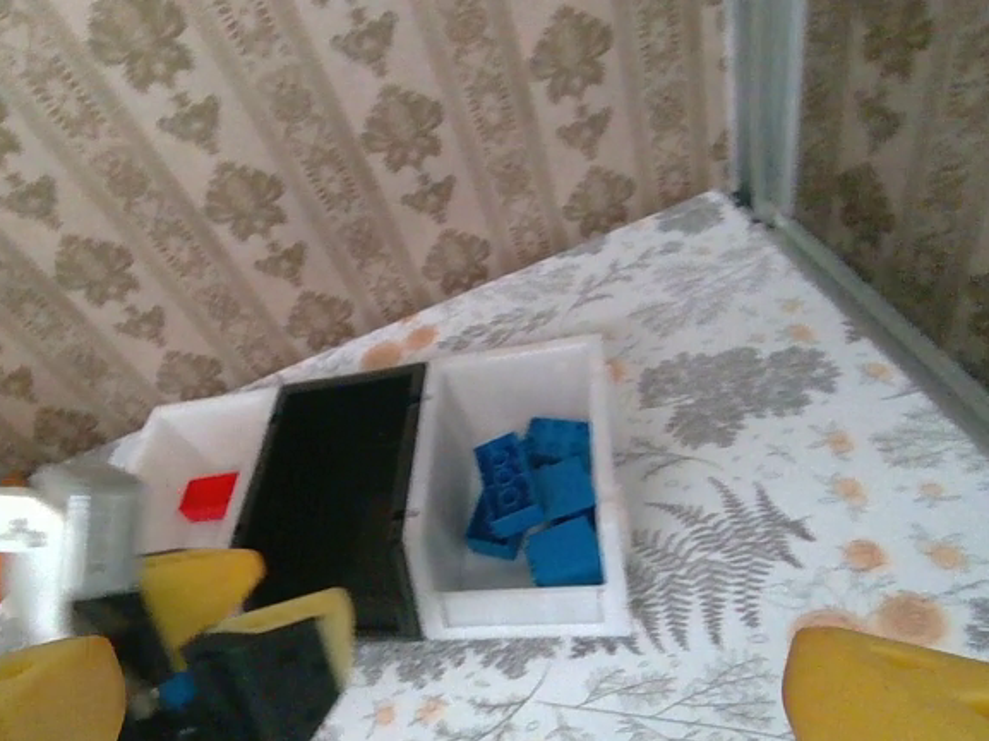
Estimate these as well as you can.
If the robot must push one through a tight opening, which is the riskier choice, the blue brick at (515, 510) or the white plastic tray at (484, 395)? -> the white plastic tray
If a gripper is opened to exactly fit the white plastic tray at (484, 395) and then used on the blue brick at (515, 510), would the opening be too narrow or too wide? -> too wide
